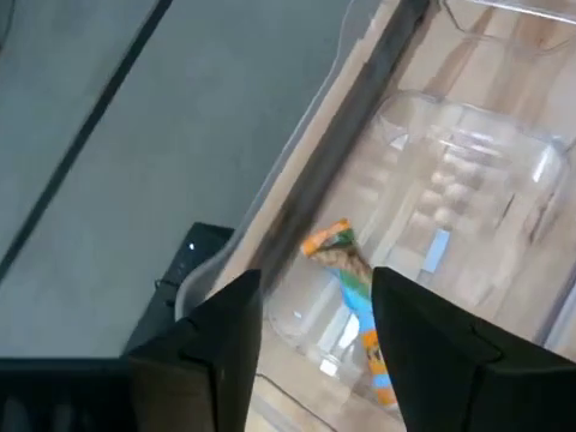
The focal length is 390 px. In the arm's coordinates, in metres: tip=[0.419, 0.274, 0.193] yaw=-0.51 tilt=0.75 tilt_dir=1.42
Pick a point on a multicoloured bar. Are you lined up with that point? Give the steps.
Multicoloured bar: at (341, 267)
Where the gripper would land if lowered vertically: (385, 330)
Offset right in the picture ≈ -0.023 m
Offset up in the picture ≈ 0.041 m
Picture right, in the arm's axes = (cos(yaw), sin(yaw)) = (cos(-0.51), sin(-0.51)) = (0.873, -0.488)
Picture up, in the arm's axes = (-sin(yaw), cos(yaw)) = (0.488, 0.873)
Move = offset right × picture right + offset up × picture up = -0.023 × (0.873, -0.488) + 0.041 × (0.488, 0.873) = (0.000, 0.047) m
Goal = tip + move = (0.419, 0.274) + (0.000, 0.047) = (0.419, 0.321) m
Distance to move = √(0.000² + 0.047²) = 0.047 m
Lined up (within 0.02 m)? 0.047 ≥ 0.02, so no
